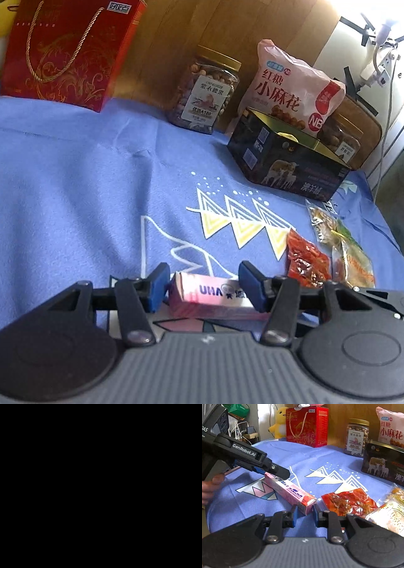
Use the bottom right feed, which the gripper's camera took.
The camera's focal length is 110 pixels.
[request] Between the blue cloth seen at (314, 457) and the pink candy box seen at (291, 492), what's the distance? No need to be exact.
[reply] around 21 centimeters
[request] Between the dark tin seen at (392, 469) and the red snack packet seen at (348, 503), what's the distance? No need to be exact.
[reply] around 18 centimeters
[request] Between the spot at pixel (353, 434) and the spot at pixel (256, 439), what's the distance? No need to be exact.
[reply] around 67 centimeters
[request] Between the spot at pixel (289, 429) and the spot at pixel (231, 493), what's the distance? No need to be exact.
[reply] around 46 centimeters
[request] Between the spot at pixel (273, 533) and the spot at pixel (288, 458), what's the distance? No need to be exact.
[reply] around 30 centimeters
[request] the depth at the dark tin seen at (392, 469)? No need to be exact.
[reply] around 21 centimeters
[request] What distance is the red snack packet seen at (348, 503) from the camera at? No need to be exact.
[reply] around 16 centimeters
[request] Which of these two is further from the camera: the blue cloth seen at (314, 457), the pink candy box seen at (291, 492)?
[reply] the blue cloth
